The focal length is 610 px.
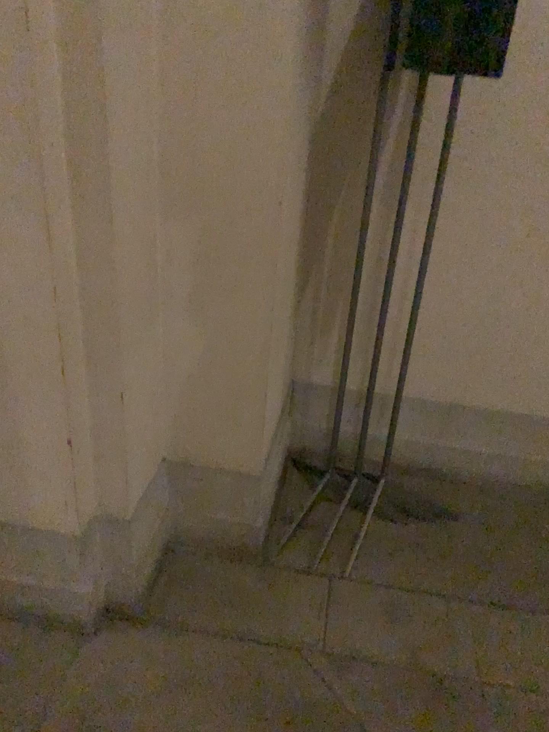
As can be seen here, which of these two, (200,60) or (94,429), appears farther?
(94,429)

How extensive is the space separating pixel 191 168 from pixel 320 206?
2.23 feet

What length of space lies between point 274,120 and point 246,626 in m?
1.34

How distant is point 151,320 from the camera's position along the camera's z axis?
1.55 m

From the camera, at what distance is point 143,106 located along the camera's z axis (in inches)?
50.9

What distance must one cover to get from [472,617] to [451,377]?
0.80 metres

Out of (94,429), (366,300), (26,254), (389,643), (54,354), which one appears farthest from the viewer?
(366,300)

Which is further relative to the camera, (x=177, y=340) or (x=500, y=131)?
(x=500, y=131)

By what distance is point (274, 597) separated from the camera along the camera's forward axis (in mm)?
1812

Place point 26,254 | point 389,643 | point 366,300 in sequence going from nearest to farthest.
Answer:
1. point 26,254
2. point 389,643
3. point 366,300

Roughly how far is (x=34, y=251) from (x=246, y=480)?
933 millimetres

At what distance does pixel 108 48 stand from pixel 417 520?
1739 millimetres

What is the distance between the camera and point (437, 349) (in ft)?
7.03

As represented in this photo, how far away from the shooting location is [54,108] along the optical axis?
1.10m

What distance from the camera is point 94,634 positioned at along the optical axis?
5.41ft

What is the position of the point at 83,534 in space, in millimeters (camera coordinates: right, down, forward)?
(-492, 456, 1564)

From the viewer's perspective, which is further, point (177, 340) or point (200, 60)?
point (177, 340)

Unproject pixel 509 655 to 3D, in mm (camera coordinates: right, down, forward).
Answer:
(658, 829, 1693)

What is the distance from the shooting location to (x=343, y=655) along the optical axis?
5.43 feet

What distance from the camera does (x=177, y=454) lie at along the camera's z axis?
1.77 metres

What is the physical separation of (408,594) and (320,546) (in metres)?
0.31

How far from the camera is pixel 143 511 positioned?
1716 millimetres

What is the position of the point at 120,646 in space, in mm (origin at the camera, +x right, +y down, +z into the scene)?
(-412, 775, 1628)
